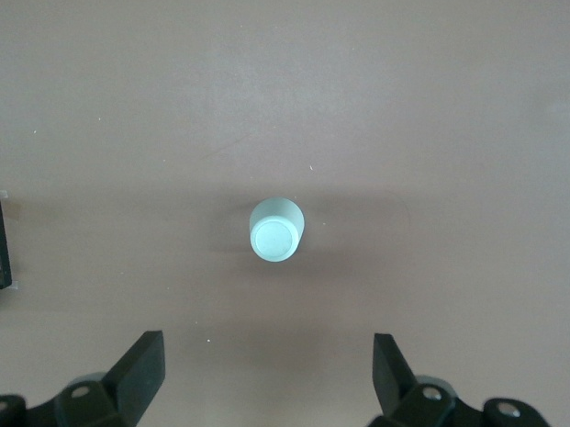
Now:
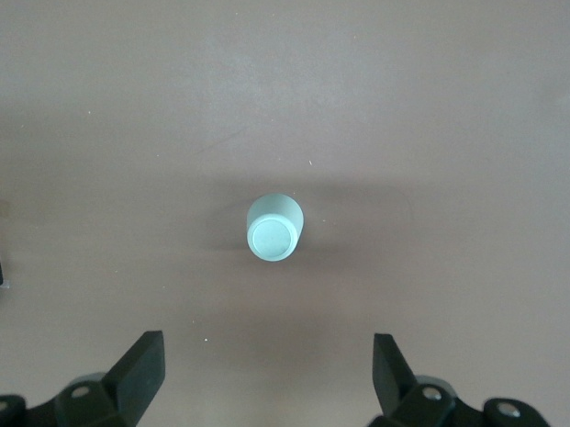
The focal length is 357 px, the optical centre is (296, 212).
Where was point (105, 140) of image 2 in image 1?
[113, 145]
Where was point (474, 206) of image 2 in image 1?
[469, 210]
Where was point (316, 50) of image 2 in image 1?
[316, 60]
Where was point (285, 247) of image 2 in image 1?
[287, 248]
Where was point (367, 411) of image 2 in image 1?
[367, 412]
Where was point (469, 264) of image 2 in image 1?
[465, 267]
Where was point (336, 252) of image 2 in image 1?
[336, 254]
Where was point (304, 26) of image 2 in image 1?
[305, 38]
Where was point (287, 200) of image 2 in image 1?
[289, 203]
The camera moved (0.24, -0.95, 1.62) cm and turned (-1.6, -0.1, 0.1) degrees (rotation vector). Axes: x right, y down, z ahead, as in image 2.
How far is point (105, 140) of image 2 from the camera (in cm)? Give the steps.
Same point in image 1: (113, 145)
Lens distortion: small
Without the rotation = (113, 145) rotated by (1.6, 0.1, -0.1) degrees = (113, 135)
Disparity in x = 113 - 105 = 8 px, too small to triangulate
Depth ~ 45.2 cm
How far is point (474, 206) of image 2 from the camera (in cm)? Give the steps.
Same point in image 1: (469, 210)
Lens distortion: small
Without the rotation = (469, 210) rotated by (1.6, 0.1, -0.1) degrees = (470, 200)
Disparity in y = 200 - 206 = -6 px, too small to triangulate
Depth ~ 47.7 cm
